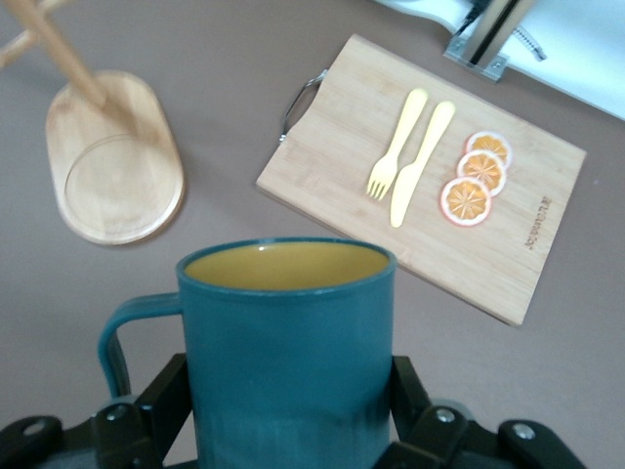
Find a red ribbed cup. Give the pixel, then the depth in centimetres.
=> This image doesn't seem to have a red ribbed cup in it.
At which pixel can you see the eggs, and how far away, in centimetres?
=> The camera can't see the eggs from here.
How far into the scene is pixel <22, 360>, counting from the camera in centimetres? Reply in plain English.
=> 37.8 centimeters.
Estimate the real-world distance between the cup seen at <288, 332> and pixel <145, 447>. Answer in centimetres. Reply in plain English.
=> Best guess: 4.4 centimeters.
